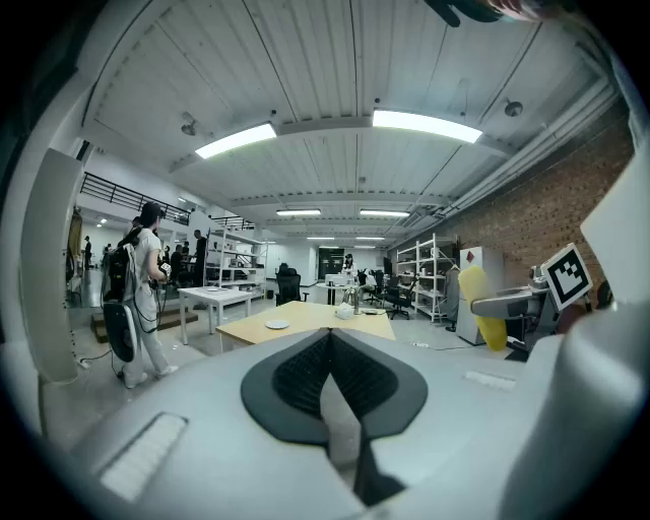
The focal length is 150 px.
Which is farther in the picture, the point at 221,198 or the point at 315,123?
the point at 221,198

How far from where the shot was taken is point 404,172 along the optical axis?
7.673 ft

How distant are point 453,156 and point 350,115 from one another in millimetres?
1705

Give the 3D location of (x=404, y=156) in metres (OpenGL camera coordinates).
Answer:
(1.193, 1.534, -1.971)

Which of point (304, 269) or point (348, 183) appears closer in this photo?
point (348, 183)

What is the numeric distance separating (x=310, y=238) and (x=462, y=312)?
485.9 cm

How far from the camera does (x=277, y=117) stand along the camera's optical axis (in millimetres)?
1385

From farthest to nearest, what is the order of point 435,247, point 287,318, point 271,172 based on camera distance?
1. point 435,247
2. point 271,172
3. point 287,318

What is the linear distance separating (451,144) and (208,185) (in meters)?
4.655

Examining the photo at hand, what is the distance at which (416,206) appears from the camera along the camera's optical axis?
11.699 ft

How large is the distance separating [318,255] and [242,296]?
14.691 ft

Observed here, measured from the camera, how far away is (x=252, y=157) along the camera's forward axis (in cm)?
213.4

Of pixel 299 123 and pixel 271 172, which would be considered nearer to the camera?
pixel 299 123

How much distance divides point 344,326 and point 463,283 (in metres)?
0.887

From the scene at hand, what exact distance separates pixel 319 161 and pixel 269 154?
81.7 centimetres

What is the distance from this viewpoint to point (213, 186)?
2899mm

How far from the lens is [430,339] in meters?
2.047

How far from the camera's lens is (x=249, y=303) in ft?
5.997

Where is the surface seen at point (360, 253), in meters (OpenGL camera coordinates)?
(1.311, 0.105, -6.062)

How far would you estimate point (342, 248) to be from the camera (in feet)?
19.246

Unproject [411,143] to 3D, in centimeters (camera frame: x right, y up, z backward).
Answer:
(117.0, 156.1, -167.8)

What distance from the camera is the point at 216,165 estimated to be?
2175mm

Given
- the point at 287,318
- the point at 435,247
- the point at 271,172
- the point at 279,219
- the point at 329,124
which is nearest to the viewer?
the point at 287,318
